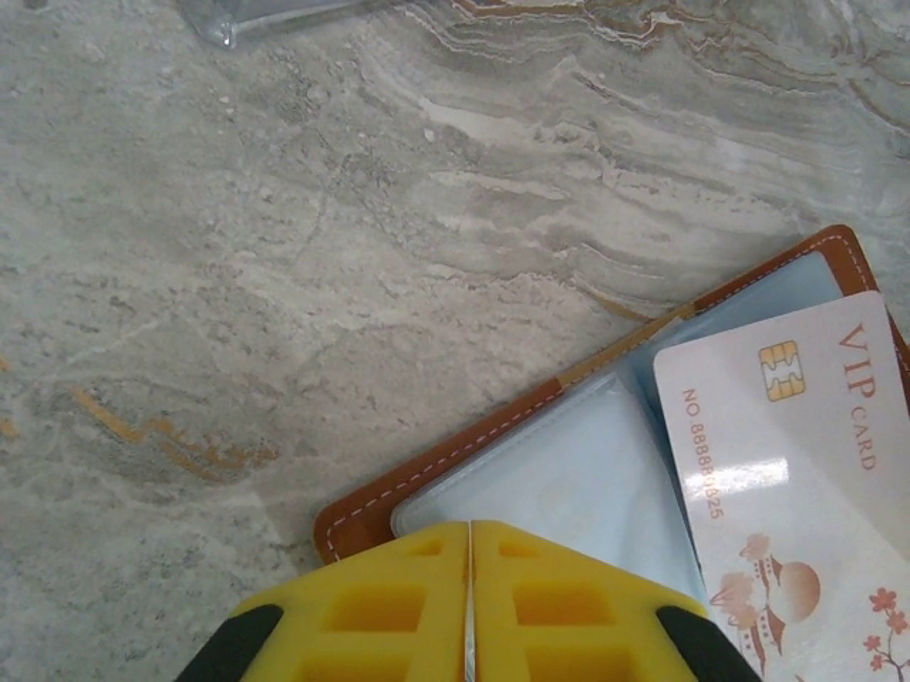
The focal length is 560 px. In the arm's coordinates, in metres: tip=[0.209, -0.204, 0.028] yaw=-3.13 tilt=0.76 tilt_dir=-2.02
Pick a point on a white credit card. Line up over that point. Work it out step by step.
White credit card: at (788, 422)
Spot straight below the gripper: (437, 539)
Error right in the image: about 0.067 m
Error up in the image: about 0.022 m
Image right, in the arm's axes = (cos(yaw), sin(yaw)) = (cos(-3.13), sin(-3.13)) = (-1.000, -0.012)
Image up, in the arm's axes = (-sin(yaw), cos(yaw)) = (0.012, -1.000)
Move = error right * image right + error up * image up = 0.067 * (-1.000, -0.012) + 0.022 * (0.012, -1.000) = (-0.067, -0.023) m
New position = tip + move = (0.209, -0.204) + (-0.067, -0.023) = (0.142, -0.227) m
Length of the move = sqrt((-0.067)^2 + (-0.023)^2) = 0.071 m
Lined up to begin with (within 0.02 m)? 0.071 >= 0.02, so no
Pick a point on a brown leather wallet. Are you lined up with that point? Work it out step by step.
Brown leather wallet: at (356, 524)
Spot straight below the gripper: (437, 539)
Error right in the image: about -0.017 m
Error up in the image: about 0.004 m
Image right, in the arm's axes = (cos(yaw), sin(yaw)) = (cos(-3.13), sin(-3.13)) = (-1.000, -0.012)
Image up, in the arm's axes = (-sin(yaw), cos(yaw)) = (0.012, -1.000)
Move = error right * image right + error up * image up = -0.017 * (-1.000, -0.012) + 0.004 * (0.012, -1.000) = (0.017, -0.004) m
New position = tip + move = (0.209, -0.204) + (0.017, -0.004) = (0.226, -0.208) m
Length of the move = sqrt(0.017^2 + (-0.004)^2) = 0.017 m
Lined up (within 0.02 m)? 0.017 < 0.02, so yes
